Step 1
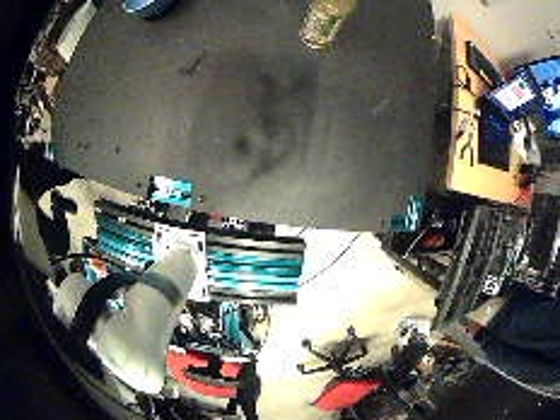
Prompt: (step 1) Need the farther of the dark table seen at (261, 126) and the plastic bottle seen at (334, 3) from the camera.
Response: the dark table

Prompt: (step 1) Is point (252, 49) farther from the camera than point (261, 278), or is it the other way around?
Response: point (261, 278)

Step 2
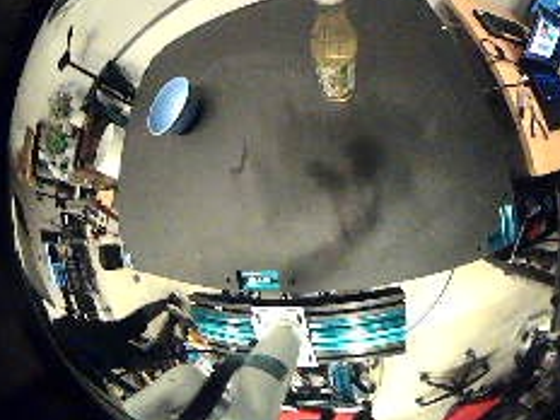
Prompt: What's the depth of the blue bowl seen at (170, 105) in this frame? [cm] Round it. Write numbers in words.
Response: forty-four centimetres

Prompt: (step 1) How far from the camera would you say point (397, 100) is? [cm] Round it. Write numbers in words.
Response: thirty-one centimetres

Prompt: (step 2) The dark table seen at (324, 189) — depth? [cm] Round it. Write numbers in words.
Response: thirty-two centimetres

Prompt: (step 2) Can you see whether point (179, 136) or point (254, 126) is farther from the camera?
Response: point (179, 136)

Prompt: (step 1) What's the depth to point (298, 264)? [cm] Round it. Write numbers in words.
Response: forty-seven centimetres

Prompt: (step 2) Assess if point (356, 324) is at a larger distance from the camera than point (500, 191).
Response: yep

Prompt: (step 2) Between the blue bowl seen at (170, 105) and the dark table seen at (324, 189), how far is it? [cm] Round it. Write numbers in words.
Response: forty-eight centimetres

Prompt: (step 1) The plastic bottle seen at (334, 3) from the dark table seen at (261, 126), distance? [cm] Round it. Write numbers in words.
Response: twenty-four centimetres

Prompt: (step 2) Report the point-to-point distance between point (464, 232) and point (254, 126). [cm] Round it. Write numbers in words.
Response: forty-seven centimetres

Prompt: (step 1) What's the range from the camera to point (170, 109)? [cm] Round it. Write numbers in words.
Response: thirty centimetres

